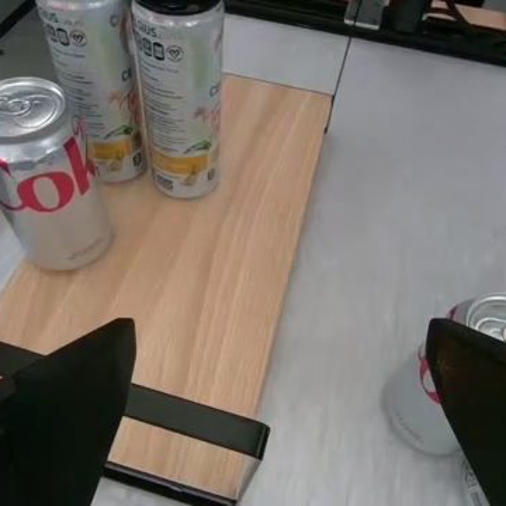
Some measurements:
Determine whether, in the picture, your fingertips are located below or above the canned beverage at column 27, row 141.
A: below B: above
A
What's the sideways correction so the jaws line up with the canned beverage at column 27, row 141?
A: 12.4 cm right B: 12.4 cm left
B
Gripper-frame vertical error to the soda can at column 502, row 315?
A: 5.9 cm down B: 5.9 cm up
A
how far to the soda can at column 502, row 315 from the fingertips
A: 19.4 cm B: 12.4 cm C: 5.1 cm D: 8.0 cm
A
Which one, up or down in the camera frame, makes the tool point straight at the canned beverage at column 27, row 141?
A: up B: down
A
